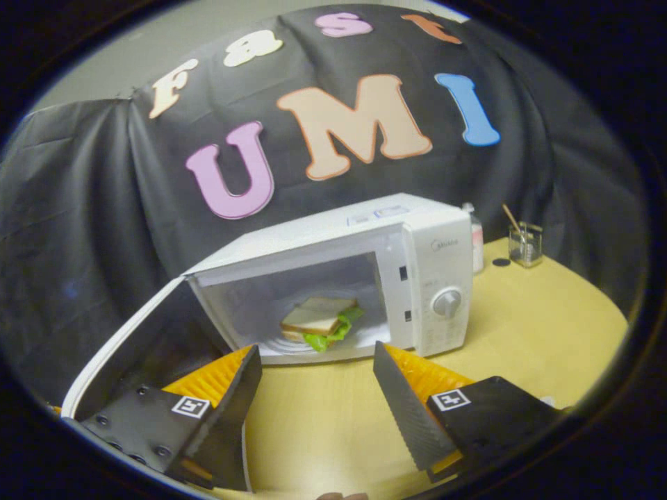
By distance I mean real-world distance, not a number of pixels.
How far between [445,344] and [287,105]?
0.723 meters

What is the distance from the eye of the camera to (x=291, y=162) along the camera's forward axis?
0.553 m

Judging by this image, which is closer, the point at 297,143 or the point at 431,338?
the point at 431,338

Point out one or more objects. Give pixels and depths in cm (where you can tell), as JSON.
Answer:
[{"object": "small bottle", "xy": [476, 243], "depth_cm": 45.3}, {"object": "white microwave", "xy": [437, 243], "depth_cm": 22.7}, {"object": "yellow table", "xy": [535, 312]}, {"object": "sandwich", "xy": [319, 319], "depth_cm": 35.1}, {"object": "stick", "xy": [511, 217]}]

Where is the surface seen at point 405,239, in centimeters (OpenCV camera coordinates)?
(8.3, -1.3, 24.8)

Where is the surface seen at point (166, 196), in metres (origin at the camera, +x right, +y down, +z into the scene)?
(-0.501, -0.190, 0.519)

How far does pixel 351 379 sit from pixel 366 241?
0.800 ft

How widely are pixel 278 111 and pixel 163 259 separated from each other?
2.053ft

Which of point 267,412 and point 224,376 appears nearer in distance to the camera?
point 224,376

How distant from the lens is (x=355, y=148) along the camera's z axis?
1.755 ft

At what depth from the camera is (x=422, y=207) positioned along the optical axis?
306 mm

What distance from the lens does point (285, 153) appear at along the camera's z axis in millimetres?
545

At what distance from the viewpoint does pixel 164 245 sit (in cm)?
55.3

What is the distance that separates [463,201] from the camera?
556 millimetres

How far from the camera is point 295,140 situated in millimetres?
532

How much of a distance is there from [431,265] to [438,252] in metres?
0.019

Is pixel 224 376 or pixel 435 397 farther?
pixel 224 376

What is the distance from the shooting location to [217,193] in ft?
1.843
